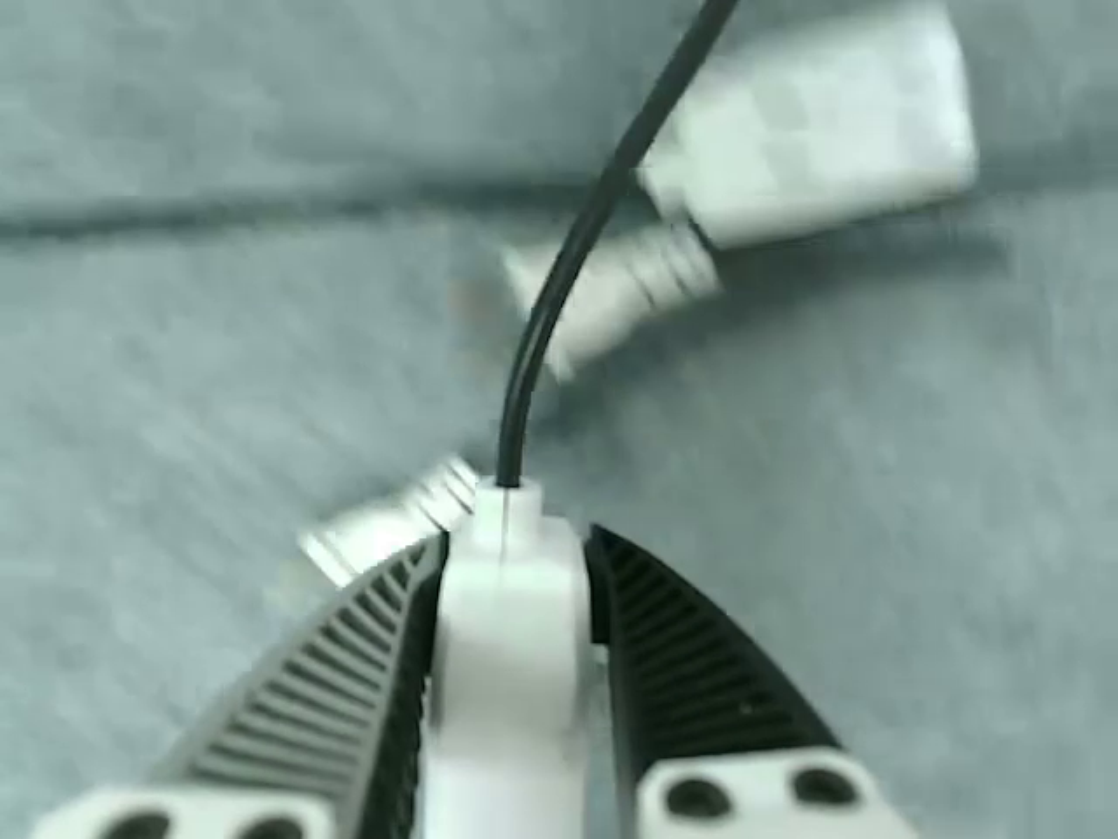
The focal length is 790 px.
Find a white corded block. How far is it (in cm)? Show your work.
Pixel: (832, 123)
Edges: (780, 37), (828, 223)
Span in the image = sqrt((828 - 780)**2 + (223 - 37)**2) = 192 px
Real span ~ 3.3 cm
Distance from the camera = focal length * real span / span in the image = 790 * 3.3 / 192 = 13.6 cm
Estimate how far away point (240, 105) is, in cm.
14.1
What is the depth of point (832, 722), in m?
0.196
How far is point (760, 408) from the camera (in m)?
0.160
